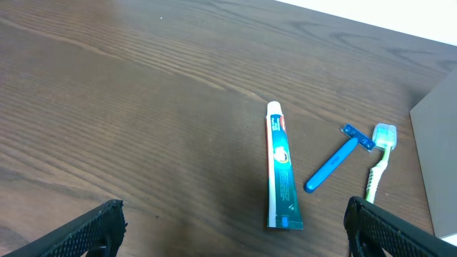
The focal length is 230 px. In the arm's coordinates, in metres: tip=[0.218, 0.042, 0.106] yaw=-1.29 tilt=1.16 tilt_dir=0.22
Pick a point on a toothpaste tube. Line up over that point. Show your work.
Toothpaste tube: pixel (284, 216)
Where the gripper would land: below the picture
Gap right in the picture ≈ 0.065 m
Gap up in the picture ≈ 0.038 m
Picture right, in the arm's axes = (cos(yaw), sin(yaw)) = (cos(-1.29), sin(-1.29)) = (0.277, -0.961)
Picture up, in the arm's axes = (-sin(yaw), cos(yaw)) = (0.961, 0.277)
Move = gap right × picture right + gap up × picture up = 0.065 × (0.277, -0.961) + 0.038 × (0.961, 0.277) = (0.055, -0.052) m
Target = tip + move = (0.218, 0.042) + (0.055, -0.052) = (0.273, -0.010) m
Distance to move = √(0.055² + (-0.052)²) = 0.076 m
Lined up before moving (within 0.02 m)? 0.076 ≥ 0.02, so no
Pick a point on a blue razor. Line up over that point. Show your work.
Blue razor: pixel (359, 139)
Where the gripper would land: below the picture
Gap right in the picture ≈ 0.173 m
Gap up in the picture ≈ 0.134 m
Picture right, in the arm's axes = (cos(yaw), sin(yaw)) = (cos(-1.29), sin(-1.29)) = (0.277, -0.961)
Picture up, in the arm's axes = (-sin(yaw), cos(yaw)) = (0.961, 0.277)
Move = gap right × picture right + gap up × picture up = 0.173 × (0.277, -0.961) + 0.134 × (0.961, 0.277) = (0.177, -0.129) m
Target = tip + move = (0.218, 0.042) + (0.177, -0.129) = (0.395, -0.087) m
Distance to move = √(0.177² + (-0.129)²) = 0.219 m
Lined up before moving (within 0.02 m)? 0.219 ≥ 0.02, so no
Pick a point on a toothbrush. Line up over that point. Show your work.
Toothbrush: pixel (384, 134)
Where the gripper would land: below the picture
Gap right in the picture ≈ 0.204 m
Gap up in the picture ≈ 0.141 m
Picture right, in the arm's axes = (cos(yaw), sin(yaw)) = (cos(-1.29), sin(-1.29)) = (0.277, -0.961)
Picture up, in the arm's axes = (-sin(yaw), cos(yaw)) = (0.961, 0.277)
Move = gap right × picture right + gap up × picture up = 0.204 × (0.277, -0.961) + 0.141 × (0.961, 0.277) = (0.192, -0.157) m
Target = tip + move = (0.218, 0.042) + (0.192, -0.157) = (0.410, -0.115) m
Distance to move = √(0.192² + (-0.157)²) = 0.248 m
Lined up before moving (within 0.02 m)? 0.248 ≥ 0.02, so no
